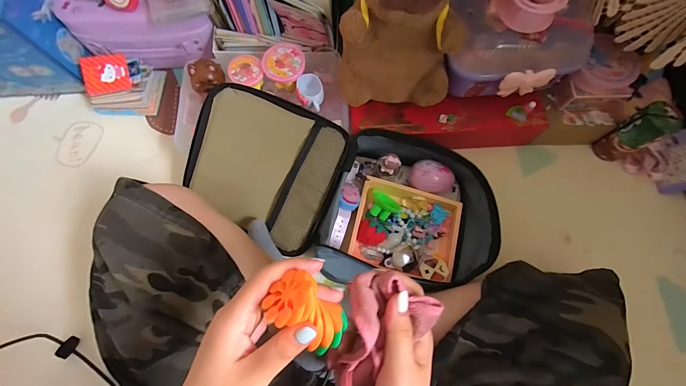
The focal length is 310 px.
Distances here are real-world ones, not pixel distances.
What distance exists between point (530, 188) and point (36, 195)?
0.879 meters

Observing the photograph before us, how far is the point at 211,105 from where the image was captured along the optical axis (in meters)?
0.473

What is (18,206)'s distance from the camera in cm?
54.7

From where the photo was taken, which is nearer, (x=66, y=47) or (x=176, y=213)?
(x=176, y=213)

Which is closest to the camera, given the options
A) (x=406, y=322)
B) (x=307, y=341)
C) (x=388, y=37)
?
(x=307, y=341)

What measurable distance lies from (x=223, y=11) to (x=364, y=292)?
1.667 feet

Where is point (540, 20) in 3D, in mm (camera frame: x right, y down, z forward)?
(244, -213, 387)

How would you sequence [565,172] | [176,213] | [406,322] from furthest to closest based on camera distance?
[565,172] > [176,213] > [406,322]

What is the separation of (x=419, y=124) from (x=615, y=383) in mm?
403

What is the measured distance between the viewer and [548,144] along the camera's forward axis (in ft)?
1.931

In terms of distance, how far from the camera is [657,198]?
55.0 cm

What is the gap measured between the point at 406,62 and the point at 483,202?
246mm

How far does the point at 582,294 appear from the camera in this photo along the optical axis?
37.7 cm

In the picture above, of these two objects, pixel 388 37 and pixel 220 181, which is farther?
pixel 220 181

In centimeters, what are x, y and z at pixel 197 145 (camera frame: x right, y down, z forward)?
(-22.7, -7.4, 49.2)

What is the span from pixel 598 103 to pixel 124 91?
0.819 meters

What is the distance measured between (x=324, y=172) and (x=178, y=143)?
0.240m

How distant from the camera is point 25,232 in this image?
1.762 ft

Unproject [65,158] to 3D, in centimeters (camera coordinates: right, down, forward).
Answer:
(-50.0, -6.2, 56.6)

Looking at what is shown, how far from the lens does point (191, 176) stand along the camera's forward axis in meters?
0.510

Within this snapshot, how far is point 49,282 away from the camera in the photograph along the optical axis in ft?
1.710

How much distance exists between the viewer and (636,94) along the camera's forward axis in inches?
23.22

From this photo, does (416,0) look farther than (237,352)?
Yes
